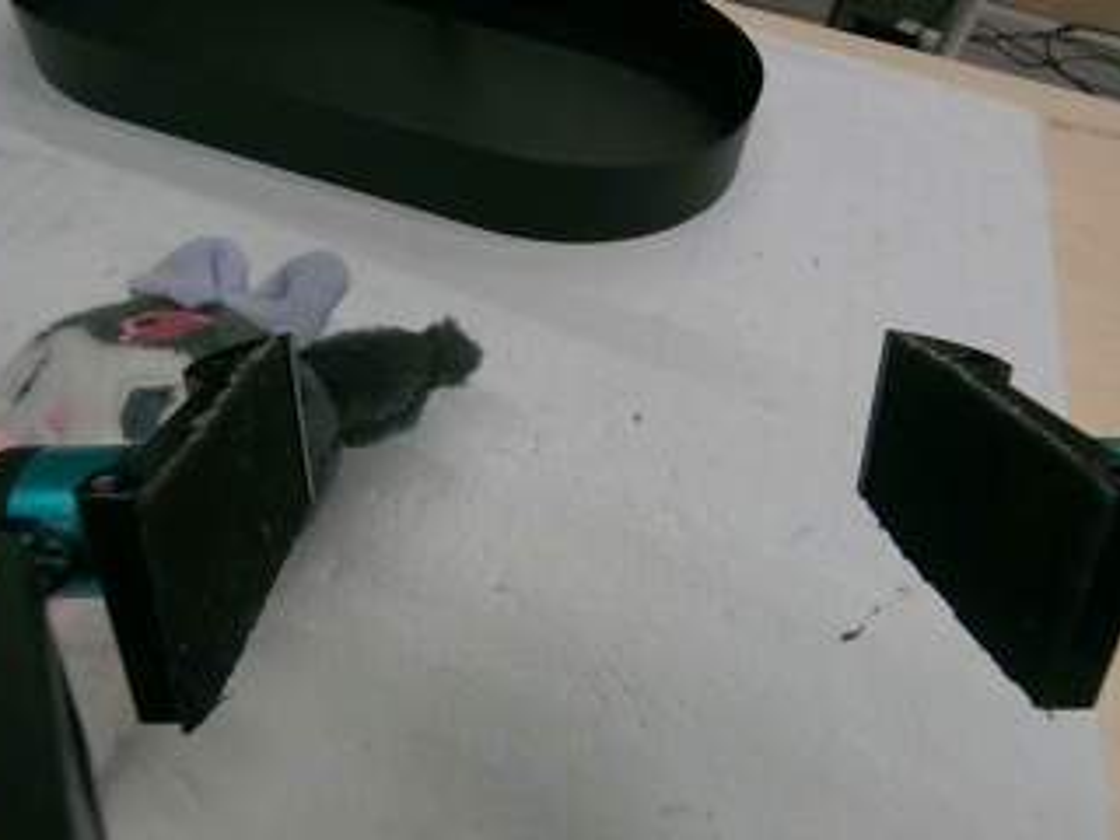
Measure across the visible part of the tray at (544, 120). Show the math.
Real size ≈ 22.8 cm
Opposite edges: (131, 120), (750, 120)
Apparent size = 750 - 131 = 619 px
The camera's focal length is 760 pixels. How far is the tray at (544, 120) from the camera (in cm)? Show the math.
Depth = focal length × real size / apparent size = 760 × 22.8 / 619 = 28.0 cm
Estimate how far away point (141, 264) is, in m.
0.231
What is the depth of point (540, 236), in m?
0.253
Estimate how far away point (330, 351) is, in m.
0.167
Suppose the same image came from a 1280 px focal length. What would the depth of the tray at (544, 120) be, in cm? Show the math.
Depth = focal length × real size / apparent size = 1280 × 22.8 / 619 = 47.1 cm
